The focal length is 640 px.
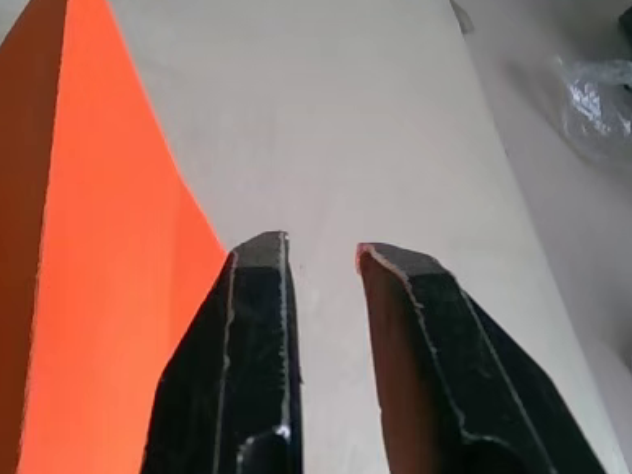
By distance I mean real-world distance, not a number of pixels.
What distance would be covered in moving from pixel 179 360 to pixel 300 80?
18.6cm

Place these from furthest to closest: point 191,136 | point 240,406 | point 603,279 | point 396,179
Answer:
1. point 603,279
2. point 396,179
3. point 191,136
4. point 240,406

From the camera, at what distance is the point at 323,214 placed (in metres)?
0.210

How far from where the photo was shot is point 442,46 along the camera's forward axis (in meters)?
0.310

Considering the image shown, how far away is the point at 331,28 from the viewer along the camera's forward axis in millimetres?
267

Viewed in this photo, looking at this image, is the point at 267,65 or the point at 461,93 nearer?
the point at 267,65

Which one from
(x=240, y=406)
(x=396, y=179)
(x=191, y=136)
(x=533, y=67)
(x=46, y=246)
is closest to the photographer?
(x=240, y=406)

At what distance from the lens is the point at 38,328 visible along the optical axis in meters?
0.097

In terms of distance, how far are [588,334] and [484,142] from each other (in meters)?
0.092

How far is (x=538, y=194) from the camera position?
0.296 m

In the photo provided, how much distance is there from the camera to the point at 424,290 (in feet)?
0.252

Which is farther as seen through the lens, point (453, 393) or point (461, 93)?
point (461, 93)

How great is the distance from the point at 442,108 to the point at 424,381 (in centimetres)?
22.8

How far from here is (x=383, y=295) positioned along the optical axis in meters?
0.087

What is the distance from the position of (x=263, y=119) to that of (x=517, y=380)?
6.48 inches

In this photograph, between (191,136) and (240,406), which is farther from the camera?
(191,136)

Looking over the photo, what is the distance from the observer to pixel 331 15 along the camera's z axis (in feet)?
0.893

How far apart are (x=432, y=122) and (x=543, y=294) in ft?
0.272

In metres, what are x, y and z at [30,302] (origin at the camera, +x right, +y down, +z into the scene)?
(-0.045, 0.010, 0.098)

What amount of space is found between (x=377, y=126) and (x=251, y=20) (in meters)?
0.064

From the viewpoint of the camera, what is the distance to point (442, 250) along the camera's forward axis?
0.237 metres

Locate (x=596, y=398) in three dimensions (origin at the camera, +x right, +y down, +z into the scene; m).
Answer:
(0.106, 0.060, 0.250)

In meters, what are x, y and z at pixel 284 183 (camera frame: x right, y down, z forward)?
(-0.010, -0.018, 0.208)
